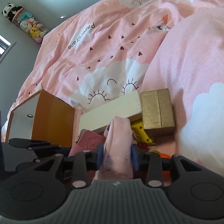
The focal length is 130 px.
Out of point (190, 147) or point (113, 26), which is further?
point (113, 26)

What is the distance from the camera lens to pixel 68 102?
0.36 meters

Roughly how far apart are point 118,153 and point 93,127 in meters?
0.15

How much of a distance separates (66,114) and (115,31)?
0.32 meters

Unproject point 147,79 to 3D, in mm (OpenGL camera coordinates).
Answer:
(71, 65, -247)

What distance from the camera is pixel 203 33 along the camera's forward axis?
13.3cm

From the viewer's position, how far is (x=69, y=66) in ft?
1.51

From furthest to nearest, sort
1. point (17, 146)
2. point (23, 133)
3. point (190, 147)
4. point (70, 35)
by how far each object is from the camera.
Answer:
1. point (70, 35)
2. point (23, 133)
3. point (17, 146)
4. point (190, 147)

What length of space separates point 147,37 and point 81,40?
316 mm

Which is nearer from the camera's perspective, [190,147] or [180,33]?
[190,147]

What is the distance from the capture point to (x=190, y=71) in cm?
14.6

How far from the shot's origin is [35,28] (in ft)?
4.46

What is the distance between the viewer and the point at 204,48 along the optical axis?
12.7 centimetres

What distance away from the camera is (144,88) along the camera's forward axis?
25.3 cm

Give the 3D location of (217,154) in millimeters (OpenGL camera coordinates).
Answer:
(97, -39, -85)

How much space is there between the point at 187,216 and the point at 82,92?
0.34 metres

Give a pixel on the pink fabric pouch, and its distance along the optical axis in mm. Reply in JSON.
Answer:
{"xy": [117, 137], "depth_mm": 136}

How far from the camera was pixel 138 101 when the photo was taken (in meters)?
0.23
